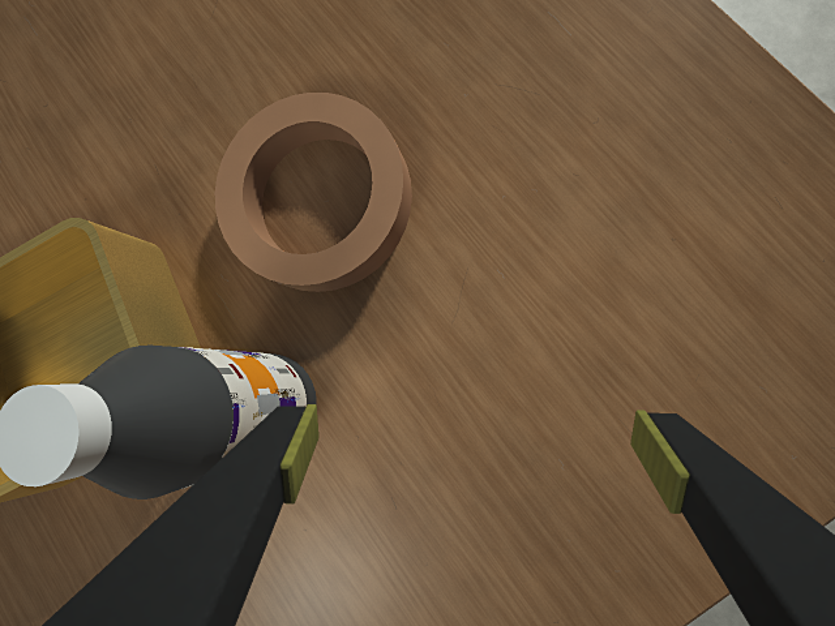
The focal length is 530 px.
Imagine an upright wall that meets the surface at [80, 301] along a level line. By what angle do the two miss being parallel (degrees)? approximately 90 deg
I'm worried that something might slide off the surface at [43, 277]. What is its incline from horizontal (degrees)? approximately 90 deg
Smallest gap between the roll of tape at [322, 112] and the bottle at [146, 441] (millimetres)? approximately 40 millimetres
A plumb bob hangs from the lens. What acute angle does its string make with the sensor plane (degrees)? approximately 78 deg
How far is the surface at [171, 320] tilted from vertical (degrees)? approximately 0 deg
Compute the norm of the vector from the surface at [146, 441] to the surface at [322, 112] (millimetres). approximately 198 millimetres
